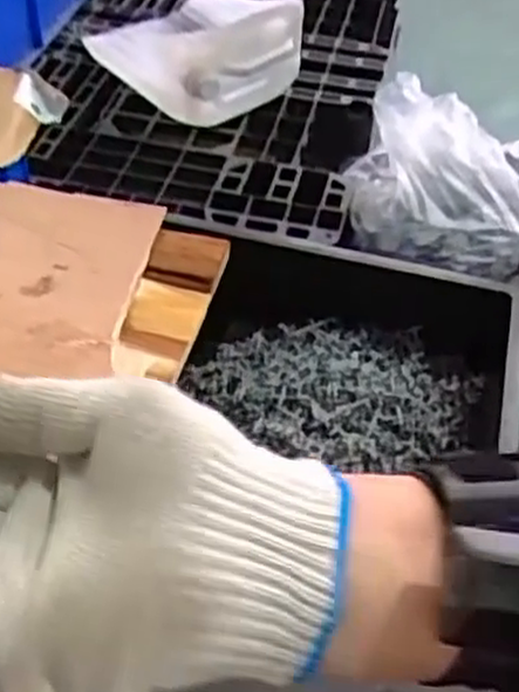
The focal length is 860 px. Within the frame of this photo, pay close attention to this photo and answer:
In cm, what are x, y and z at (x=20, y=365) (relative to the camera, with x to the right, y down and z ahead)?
(-15.1, 1.2, 54.3)

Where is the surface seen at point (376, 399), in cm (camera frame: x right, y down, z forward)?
(14.0, 6.4, 103.7)

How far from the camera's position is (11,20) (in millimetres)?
1527

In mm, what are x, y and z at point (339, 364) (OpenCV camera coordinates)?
(99, 23, 1073)

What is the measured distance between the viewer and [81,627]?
0.253 m

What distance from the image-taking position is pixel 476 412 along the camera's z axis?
1089mm

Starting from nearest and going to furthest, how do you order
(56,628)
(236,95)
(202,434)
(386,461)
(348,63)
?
(56,628) → (202,434) → (386,461) → (236,95) → (348,63)

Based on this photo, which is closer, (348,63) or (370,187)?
(370,187)

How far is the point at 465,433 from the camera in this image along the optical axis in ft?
3.466

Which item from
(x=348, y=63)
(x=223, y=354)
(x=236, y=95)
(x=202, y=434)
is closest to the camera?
(x=202, y=434)

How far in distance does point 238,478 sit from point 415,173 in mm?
1035

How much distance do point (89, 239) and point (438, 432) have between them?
57.6 centimetres

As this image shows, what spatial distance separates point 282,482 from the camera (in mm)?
281

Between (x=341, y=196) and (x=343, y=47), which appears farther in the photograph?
(x=343, y=47)

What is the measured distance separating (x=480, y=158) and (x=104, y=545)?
1.094 meters

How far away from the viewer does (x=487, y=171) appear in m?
1.240

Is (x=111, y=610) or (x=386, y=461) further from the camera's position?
(x=386, y=461)

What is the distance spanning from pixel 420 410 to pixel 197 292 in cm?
52.4

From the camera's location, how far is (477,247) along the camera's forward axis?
3.972 ft

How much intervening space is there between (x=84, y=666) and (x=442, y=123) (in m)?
1.102

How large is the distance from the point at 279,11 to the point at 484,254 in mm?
571

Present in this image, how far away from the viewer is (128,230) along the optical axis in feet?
2.005

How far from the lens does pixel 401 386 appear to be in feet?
3.475
